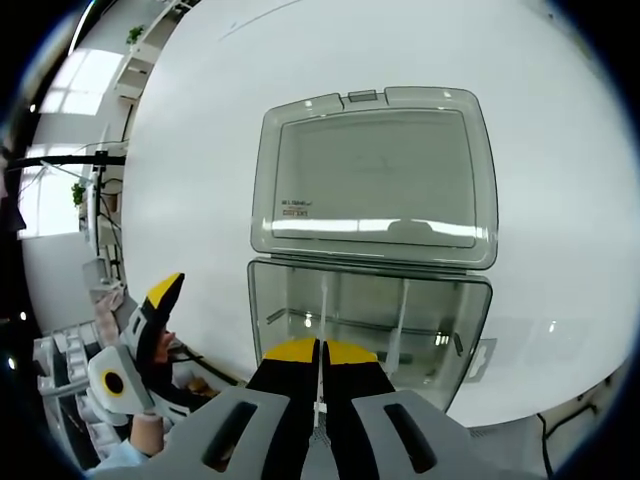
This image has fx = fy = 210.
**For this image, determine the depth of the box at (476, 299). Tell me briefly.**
9.3 centimeters.

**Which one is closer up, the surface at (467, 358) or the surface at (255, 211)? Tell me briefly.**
The closer one is the surface at (467, 358).

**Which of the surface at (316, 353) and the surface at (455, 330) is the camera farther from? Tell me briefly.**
Looks like the surface at (455, 330).

